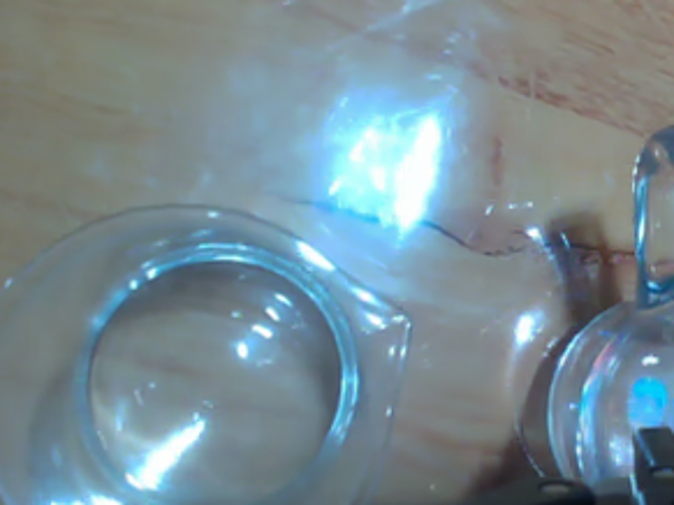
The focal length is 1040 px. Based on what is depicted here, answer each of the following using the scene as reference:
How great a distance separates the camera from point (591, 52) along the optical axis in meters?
0.346

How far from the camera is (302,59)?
341mm

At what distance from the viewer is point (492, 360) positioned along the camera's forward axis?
13.29 inches

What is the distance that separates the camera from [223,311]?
1.097 feet

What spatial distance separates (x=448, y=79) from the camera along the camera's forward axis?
34.3cm

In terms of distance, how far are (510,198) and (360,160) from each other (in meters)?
0.051

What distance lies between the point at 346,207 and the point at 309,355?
0.048 metres

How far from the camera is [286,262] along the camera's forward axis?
33.6 cm

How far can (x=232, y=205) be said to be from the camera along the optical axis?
33.7cm

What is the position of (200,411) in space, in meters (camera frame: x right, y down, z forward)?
(-0.041, 0.048, 0.333)

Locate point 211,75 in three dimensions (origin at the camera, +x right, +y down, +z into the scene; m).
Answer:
(-0.039, -0.056, 0.340)

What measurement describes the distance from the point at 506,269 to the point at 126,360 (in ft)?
0.394

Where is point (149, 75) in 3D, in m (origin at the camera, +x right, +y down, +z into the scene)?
(-0.057, -0.055, 0.339)

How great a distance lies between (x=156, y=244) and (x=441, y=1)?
0.394 ft

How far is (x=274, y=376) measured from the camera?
334 mm

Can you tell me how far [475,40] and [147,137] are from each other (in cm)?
10.9

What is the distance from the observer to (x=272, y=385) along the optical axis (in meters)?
0.334

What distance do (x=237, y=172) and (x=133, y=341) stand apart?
0.197 feet
